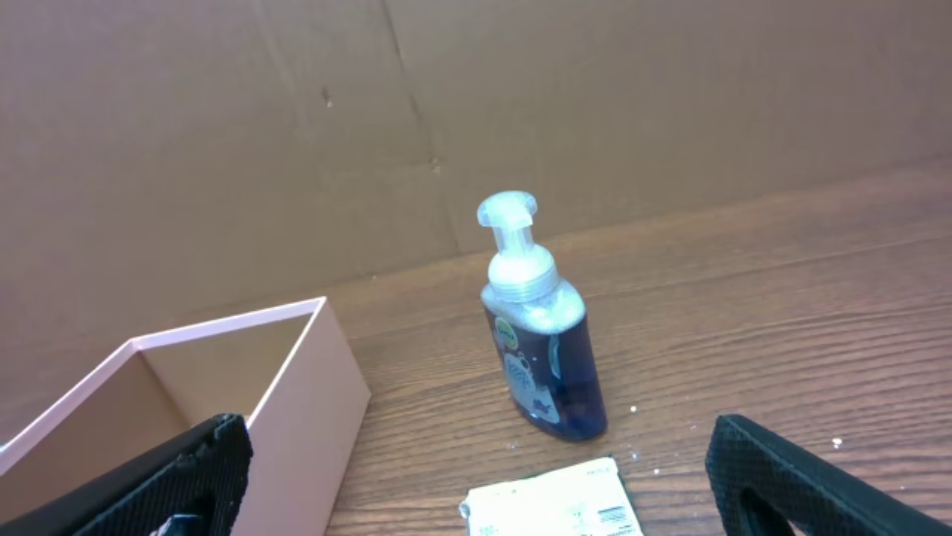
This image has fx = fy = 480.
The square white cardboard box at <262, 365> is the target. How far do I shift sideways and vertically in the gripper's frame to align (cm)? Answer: left 18.2 cm / down 17.9 cm
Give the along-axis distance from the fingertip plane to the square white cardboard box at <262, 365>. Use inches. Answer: 10.6 in
